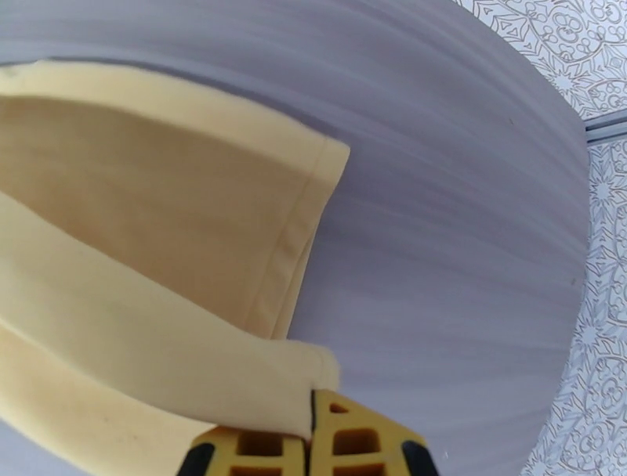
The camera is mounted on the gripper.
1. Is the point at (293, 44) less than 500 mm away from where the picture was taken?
yes
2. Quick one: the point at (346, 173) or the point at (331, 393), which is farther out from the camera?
point at (346, 173)
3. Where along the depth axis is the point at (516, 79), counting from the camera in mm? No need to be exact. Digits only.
257
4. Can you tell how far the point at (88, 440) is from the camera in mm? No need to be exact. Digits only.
133
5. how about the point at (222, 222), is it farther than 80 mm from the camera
yes
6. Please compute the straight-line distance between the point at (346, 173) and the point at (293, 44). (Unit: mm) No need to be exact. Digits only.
94
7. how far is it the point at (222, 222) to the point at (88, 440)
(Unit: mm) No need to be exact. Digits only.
164
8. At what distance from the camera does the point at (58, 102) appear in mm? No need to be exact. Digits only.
136
